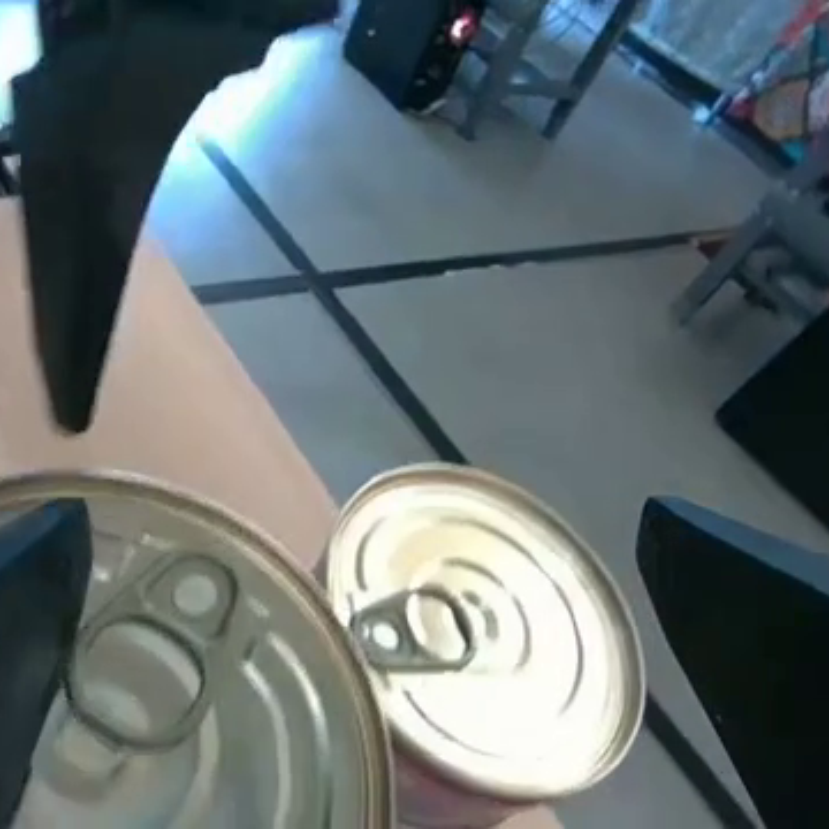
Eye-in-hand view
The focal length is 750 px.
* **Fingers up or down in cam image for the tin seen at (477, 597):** down
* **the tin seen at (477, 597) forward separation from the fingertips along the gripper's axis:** 6.2 cm
